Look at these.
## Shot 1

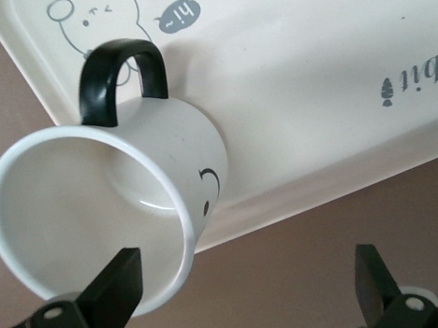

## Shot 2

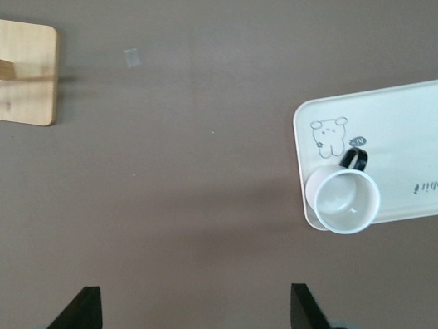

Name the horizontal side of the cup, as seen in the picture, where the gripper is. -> left
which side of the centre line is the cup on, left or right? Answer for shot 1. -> left
